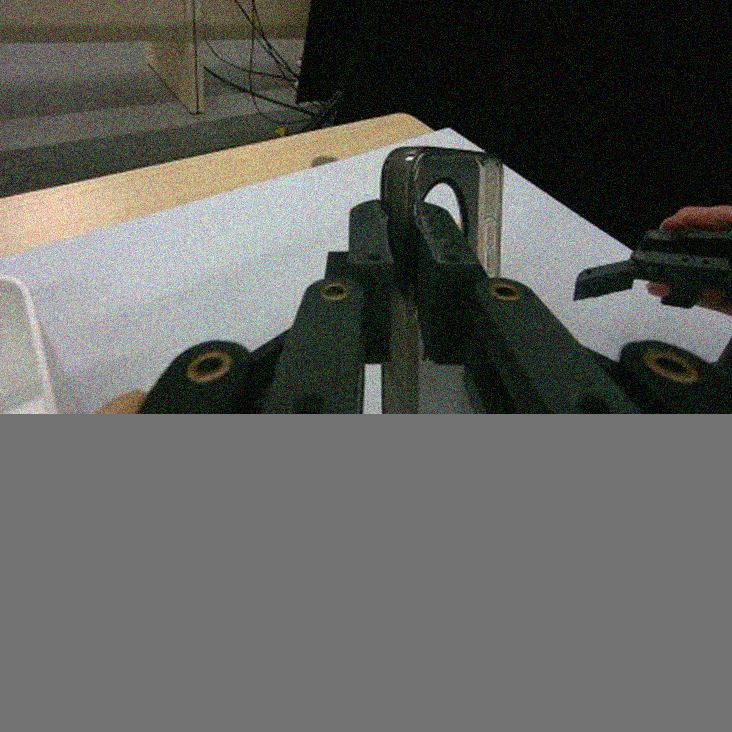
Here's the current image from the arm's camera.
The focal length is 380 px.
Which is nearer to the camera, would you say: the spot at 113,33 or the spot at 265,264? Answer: the spot at 265,264
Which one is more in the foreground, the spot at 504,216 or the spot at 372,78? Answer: the spot at 504,216
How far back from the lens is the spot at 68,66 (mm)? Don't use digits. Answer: one thousand seven hundred twenty-nine millimetres
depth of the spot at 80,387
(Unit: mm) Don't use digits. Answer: two hundred thirty-four millimetres
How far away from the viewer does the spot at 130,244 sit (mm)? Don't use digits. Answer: three hundred twenty-two millimetres
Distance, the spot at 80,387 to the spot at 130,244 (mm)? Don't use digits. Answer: one hundred twenty-two millimetres
